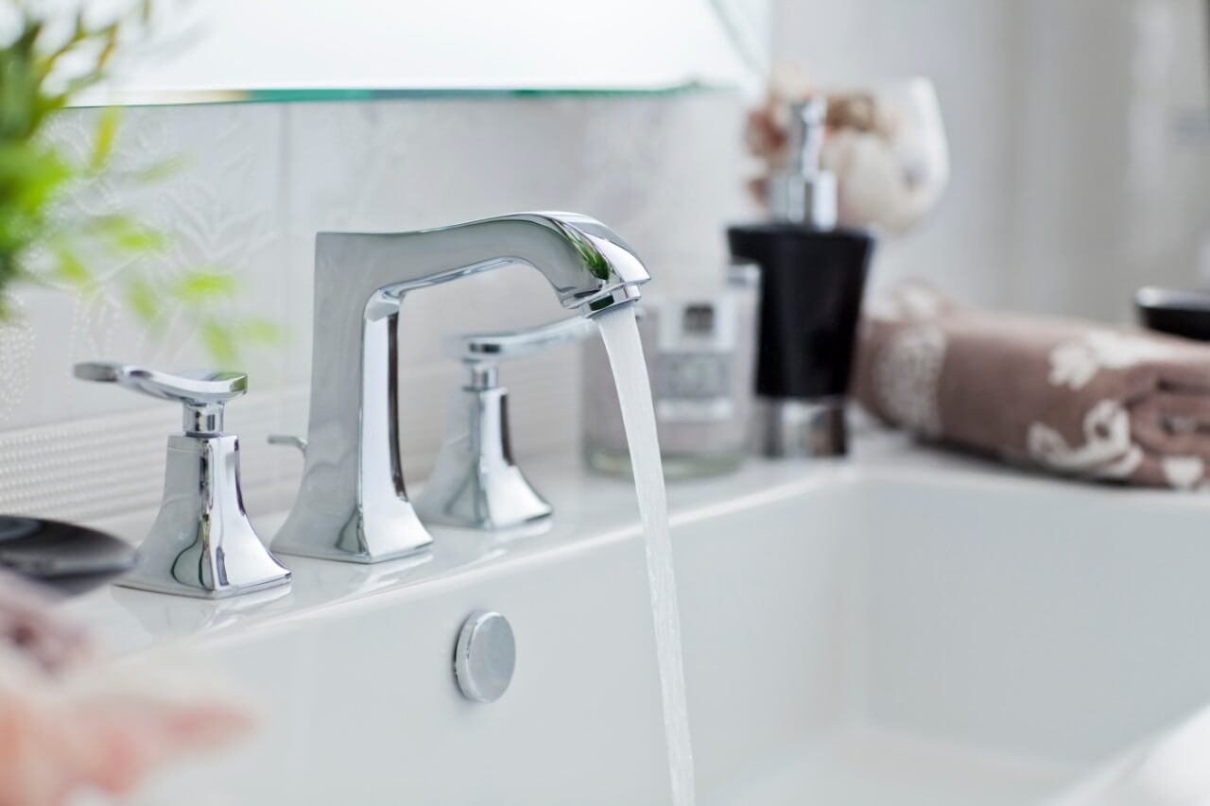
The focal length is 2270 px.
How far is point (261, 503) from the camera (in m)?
0.932
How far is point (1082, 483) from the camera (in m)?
1.082
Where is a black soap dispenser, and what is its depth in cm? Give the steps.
Position in the image: (804, 299)
Edges: (803, 454), (804, 100)
Size in the image = sqrt((804 - 803)**2 + (454 - 100)**2) = 354 px
Real size ~ 17.2 cm
Distance = focal length * real size / size in the image = 2270 * 17.2 / 354 = 110.3 cm
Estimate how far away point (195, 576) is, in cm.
80.5
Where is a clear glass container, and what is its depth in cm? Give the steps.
Position in the image: (683, 382)
Edges: (623, 473), (756, 270)
Size in the image = sqrt((756 - 623)**2 + (473 - 270)**2) = 243 px
Real size ~ 11.2 cm
Distance = focal length * real size / size in the image = 2270 * 11.2 / 243 = 104.6 cm
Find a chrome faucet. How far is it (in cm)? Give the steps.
Position in the image: (367, 362)
Edges: (272, 543), (530, 214)
Size in the image = sqrt((530 - 272)**2 + (543 - 214)**2) = 418 px
Real size ~ 15.8 cm
Distance = focal length * real size / size in the image = 2270 * 15.8 / 418 = 85.8 cm
